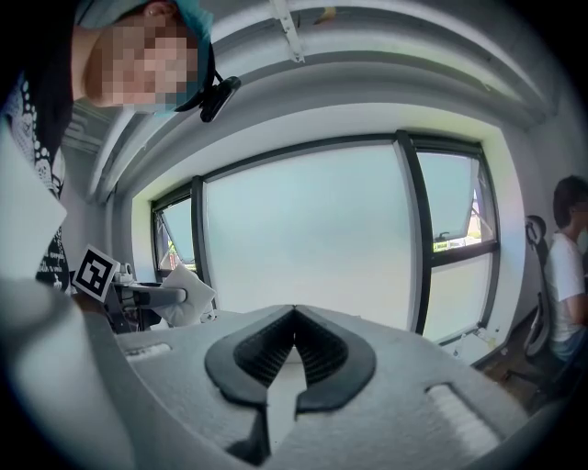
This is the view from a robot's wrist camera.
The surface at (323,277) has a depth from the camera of 0.910 m.
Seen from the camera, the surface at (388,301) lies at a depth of 0.814 m.
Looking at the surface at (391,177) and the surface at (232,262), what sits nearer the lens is the surface at (391,177).
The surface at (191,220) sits 1.045 m from the camera.
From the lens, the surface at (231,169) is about 0.989 m away.
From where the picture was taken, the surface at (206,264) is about 1.067 m away.
